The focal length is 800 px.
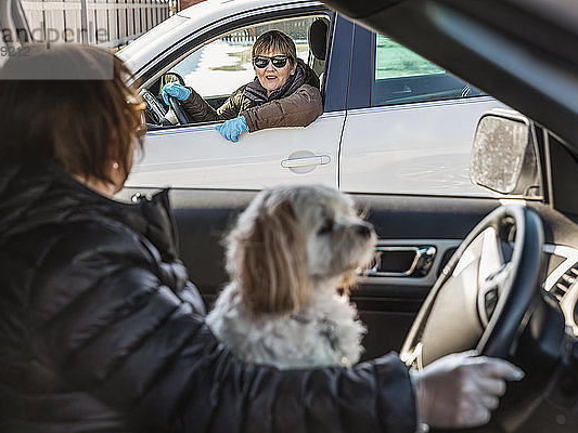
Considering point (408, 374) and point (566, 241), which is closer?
point (408, 374)

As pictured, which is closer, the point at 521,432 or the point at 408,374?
the point at 408,374

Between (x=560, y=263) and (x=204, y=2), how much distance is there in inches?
89.7

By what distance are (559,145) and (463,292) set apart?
1.19 ft

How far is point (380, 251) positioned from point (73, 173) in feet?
4.68

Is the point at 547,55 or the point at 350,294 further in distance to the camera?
the point at 350,294

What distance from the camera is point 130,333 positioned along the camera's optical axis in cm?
107

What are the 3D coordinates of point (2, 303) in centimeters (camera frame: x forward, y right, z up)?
(111, -40, -12)

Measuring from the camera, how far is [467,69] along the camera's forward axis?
1.24m

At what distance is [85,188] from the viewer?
1.19m

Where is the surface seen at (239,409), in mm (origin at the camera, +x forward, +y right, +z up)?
(1107, -69, -268)

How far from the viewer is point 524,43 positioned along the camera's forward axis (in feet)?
3.85

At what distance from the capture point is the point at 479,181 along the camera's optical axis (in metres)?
1.93

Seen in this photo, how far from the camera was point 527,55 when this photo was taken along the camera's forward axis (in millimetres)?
1182

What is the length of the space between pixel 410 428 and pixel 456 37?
58cm

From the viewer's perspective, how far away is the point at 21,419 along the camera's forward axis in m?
1.17

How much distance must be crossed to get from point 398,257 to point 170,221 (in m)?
1.14

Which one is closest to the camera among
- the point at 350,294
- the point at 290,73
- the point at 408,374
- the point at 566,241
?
the point at 408,374

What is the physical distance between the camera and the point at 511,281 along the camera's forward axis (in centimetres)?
137

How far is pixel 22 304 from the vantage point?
109cm

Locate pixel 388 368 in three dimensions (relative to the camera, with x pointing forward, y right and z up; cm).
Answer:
(114, 14, -22)

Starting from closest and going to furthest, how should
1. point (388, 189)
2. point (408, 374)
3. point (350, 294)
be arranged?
point (408, 374) < point (350, 294) < point (388, 189)

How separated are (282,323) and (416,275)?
110 centimetres
